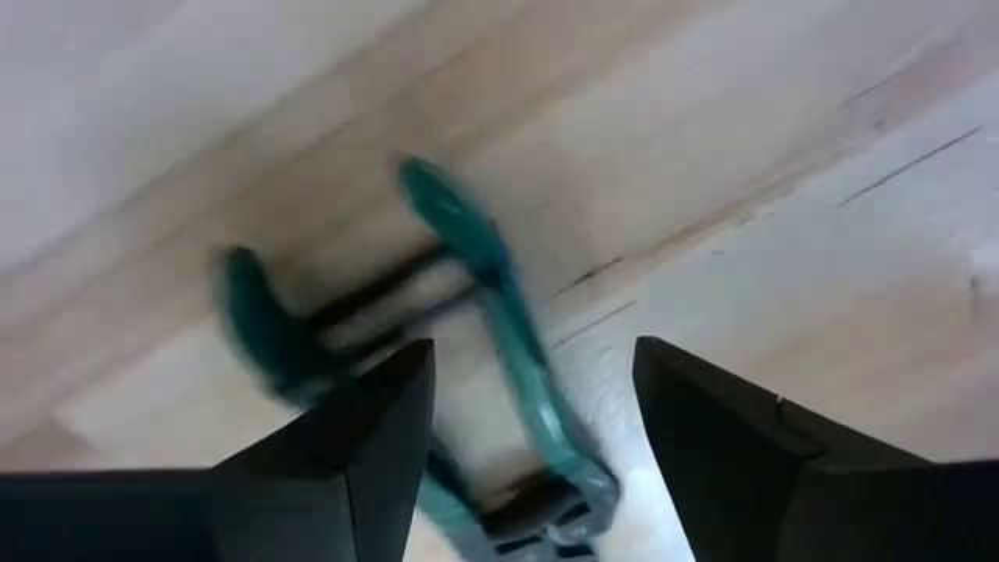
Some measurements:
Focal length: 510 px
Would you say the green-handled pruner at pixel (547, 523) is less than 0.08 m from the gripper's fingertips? Yes.
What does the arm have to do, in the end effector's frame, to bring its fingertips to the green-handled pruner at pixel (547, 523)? 0.003 m to the right, 0.057 m down and 0.010 m forward.
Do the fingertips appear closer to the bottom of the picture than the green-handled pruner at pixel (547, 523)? No.
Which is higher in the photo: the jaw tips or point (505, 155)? Point (505, 155).
